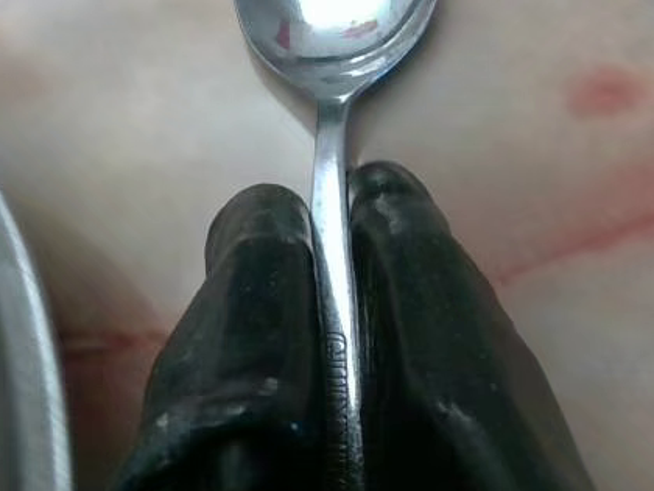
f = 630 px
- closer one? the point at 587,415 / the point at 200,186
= point at 587,415
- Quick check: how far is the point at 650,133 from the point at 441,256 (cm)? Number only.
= 5.3
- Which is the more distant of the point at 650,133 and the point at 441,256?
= point at 650,133
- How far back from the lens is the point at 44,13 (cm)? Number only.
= 13.8
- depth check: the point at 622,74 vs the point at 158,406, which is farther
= point at 622,74
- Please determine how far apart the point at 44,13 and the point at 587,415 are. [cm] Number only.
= 13.4
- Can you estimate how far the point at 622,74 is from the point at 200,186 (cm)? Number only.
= 7.7
